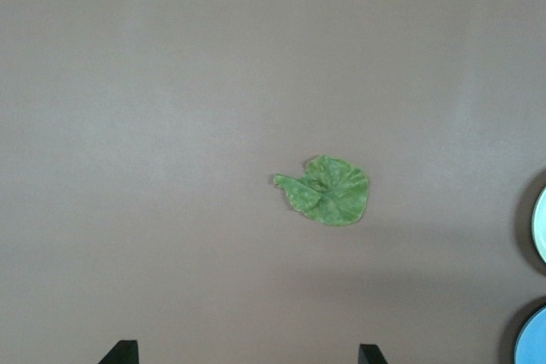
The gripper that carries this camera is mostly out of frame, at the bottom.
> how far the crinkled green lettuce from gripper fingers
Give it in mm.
about 443mm
